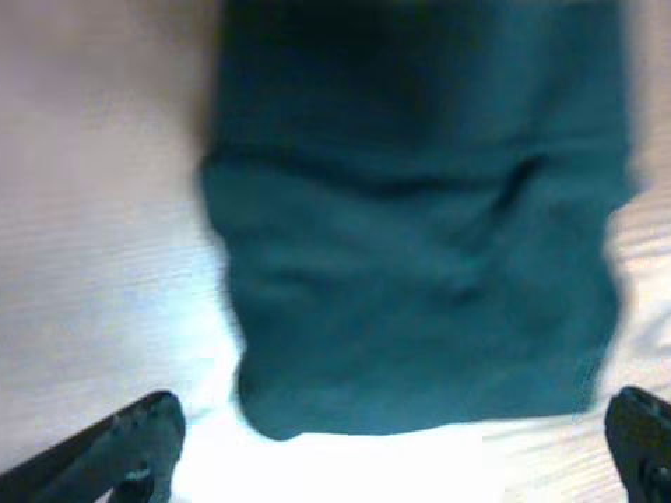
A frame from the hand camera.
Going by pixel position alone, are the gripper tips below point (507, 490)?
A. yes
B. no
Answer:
B. no
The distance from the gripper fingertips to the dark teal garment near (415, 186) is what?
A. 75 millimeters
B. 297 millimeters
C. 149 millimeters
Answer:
C. 149 millimeters
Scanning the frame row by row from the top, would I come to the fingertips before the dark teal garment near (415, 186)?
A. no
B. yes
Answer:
A. no
